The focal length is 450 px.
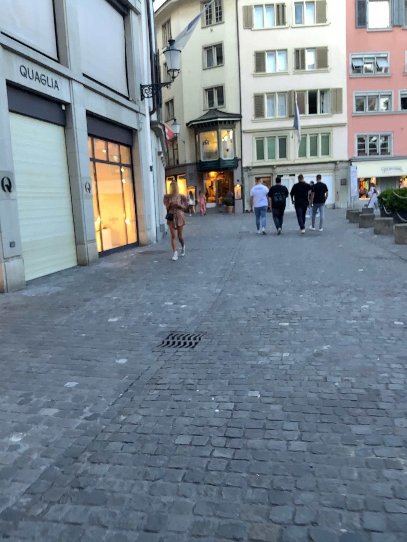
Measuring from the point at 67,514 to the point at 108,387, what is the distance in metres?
1.31

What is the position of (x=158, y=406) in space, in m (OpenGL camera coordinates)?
(-0.27, -0.89, -2.85)

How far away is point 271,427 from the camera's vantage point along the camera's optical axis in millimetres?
2465

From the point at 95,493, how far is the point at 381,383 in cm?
190

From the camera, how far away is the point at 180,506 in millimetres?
1878

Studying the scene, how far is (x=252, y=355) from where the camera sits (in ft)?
12.0

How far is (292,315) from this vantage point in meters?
4.78

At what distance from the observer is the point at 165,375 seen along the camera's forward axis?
3377 mm

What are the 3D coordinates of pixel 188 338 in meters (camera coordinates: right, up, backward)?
(-0.13, -0.69, -4.24)

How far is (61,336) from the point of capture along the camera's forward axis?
4395 millimetres

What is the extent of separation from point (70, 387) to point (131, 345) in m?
0.97

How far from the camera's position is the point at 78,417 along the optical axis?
9.07 ft

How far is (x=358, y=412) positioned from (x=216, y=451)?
87 centimetres

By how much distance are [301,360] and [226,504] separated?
1743 mm

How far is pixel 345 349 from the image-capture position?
3.64 meters

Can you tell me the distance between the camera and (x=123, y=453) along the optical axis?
234 centimetres

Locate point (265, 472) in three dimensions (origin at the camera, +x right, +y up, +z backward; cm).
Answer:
(28, -94, -206)
